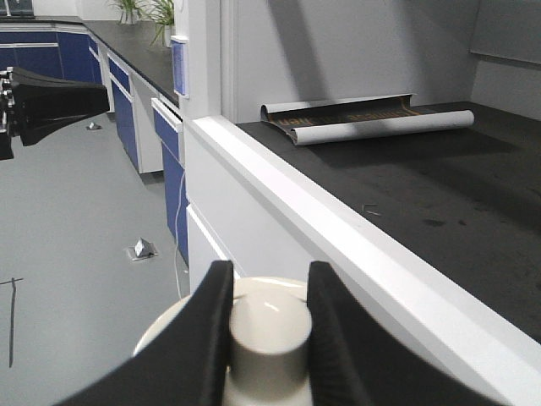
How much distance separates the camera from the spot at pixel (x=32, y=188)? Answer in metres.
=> 2.46m from the camera.
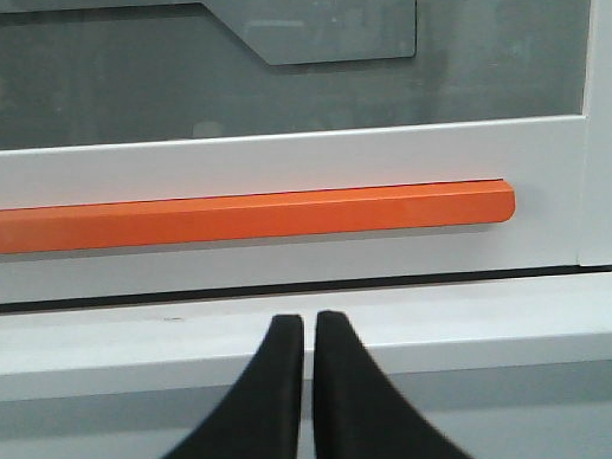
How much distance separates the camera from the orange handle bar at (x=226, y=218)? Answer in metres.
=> 0.37m from the camera.
